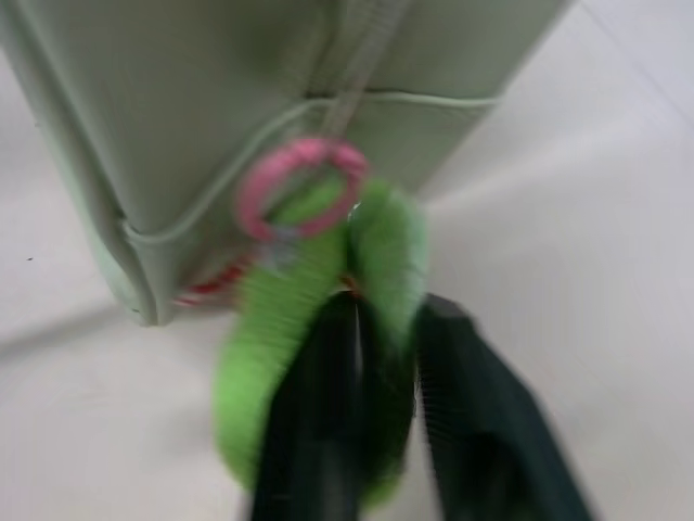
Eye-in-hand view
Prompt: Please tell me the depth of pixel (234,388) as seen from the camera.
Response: 8.6 cm

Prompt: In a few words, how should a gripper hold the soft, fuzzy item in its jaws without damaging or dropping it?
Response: Gently but firmly, without tugging

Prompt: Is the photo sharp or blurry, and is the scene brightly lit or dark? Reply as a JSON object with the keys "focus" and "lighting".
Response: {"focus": "blurry", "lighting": "bright"}

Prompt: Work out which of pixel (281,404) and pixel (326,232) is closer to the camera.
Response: Pixel (281,404)

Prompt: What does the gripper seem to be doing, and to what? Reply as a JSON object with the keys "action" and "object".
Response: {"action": "grasping", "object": "fuzzy green item"}

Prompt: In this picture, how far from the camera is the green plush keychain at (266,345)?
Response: 8.7 cm

